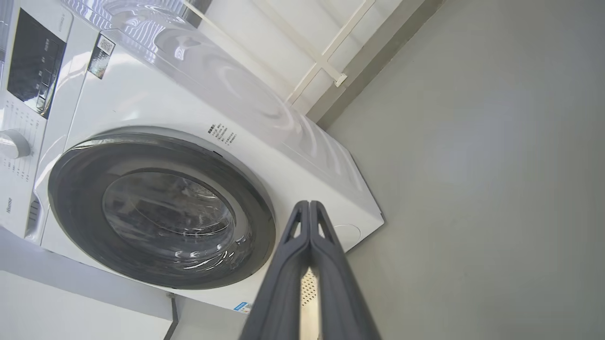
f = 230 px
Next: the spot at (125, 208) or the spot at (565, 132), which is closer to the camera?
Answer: spot at (565, 132)
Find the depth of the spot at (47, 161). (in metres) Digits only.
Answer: 0.420
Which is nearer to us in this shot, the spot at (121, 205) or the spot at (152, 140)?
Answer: spot at (152, 140)
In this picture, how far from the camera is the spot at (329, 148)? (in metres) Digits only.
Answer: 0.701
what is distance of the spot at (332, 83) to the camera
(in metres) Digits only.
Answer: 1.152
